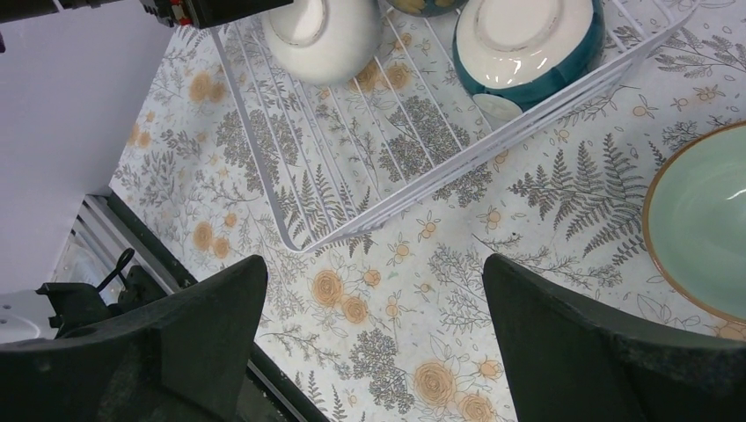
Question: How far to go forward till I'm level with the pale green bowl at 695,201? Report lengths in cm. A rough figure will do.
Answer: 10 cm

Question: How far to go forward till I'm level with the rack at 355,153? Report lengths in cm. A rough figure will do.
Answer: 24 cm

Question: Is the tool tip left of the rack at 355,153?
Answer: no

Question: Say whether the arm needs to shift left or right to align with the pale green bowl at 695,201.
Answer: right

